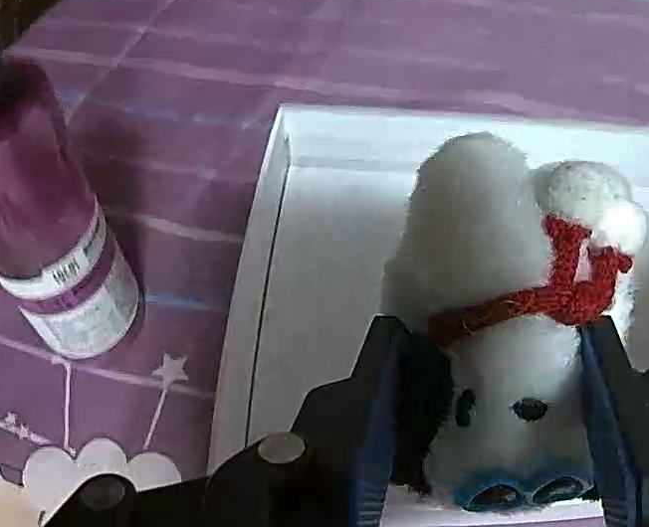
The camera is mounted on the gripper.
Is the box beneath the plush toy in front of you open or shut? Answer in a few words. It is open
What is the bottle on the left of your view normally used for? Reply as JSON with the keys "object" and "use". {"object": "bottle", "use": "holding liquid"}
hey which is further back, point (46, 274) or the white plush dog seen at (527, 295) That's point (46, 274).
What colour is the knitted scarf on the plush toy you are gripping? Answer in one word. Red
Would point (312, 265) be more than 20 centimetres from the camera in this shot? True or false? true
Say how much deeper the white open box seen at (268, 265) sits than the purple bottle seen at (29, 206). 10.2 centimetres farther.
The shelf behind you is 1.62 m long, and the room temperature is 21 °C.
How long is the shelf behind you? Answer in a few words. 1.62 m long
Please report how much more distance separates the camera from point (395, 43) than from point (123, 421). 15.1 centimetres.
